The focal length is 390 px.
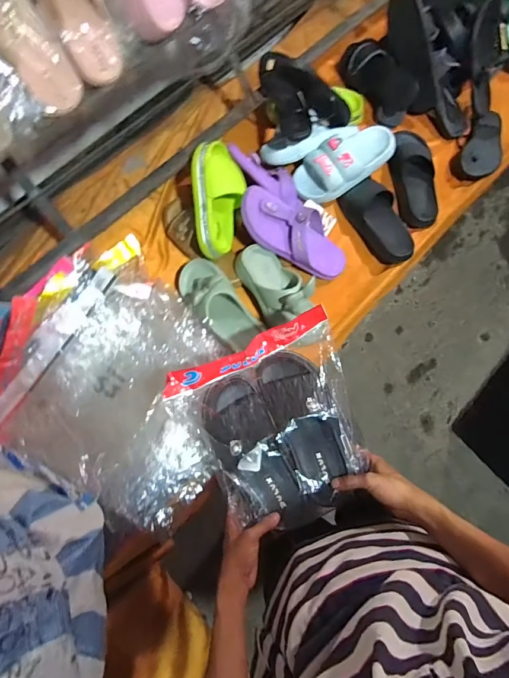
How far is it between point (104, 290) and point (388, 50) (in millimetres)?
862

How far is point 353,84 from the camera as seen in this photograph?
38.28 inches

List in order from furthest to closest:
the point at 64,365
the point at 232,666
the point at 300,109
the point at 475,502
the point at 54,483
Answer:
the point at 475,502, the point at 300,109, the point at 64,365, the point at 54,483, the point at 232,666

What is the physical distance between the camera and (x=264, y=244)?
31.71 inches

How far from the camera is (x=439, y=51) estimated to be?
0.900 meters

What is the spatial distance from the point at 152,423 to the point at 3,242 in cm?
56.5

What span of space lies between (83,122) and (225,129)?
15.74 inches

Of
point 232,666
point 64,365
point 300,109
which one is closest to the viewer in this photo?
point 232,666

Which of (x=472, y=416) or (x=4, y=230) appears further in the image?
(x=472, y=416)

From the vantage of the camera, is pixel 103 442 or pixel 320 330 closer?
pixel 320 330

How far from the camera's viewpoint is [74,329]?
71.8cm

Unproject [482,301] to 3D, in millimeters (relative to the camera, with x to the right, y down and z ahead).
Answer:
(926, -151, 1569)

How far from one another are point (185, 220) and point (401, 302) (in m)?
1.045

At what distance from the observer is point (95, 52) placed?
20.64 inches

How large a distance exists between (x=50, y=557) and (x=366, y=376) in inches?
47.04

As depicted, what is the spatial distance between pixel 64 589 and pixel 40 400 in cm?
31.5

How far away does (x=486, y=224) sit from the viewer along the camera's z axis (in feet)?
5.541

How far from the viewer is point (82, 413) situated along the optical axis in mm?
728

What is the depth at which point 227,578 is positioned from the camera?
53.0 centimetres

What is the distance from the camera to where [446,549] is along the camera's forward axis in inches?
19.64

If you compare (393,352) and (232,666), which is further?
(393,352)

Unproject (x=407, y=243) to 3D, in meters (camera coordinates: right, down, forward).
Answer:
(0.332, -0.206, 0.836)

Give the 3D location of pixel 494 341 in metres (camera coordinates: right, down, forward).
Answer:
(0.955, 0.008, 1.538)
